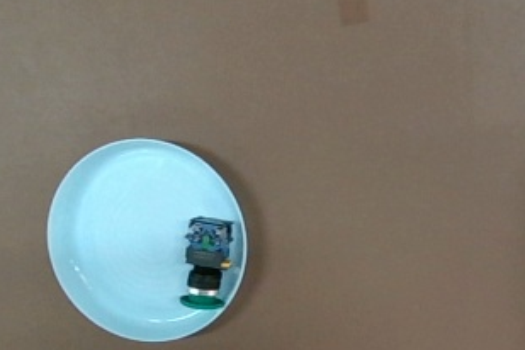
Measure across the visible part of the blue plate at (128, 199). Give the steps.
Real size ≈ 18.3 cm
Edge pixels: (147, 140), (147, 340)
Size in the image = 340 - 140 = 200 px
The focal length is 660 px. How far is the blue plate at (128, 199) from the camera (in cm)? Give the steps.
Depth = focal length · real size / size in the image = 660 · 18.3 / 200 = 60.4 cm
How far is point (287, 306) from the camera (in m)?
0.60
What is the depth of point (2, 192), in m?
0.61
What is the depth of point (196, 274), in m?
0.58
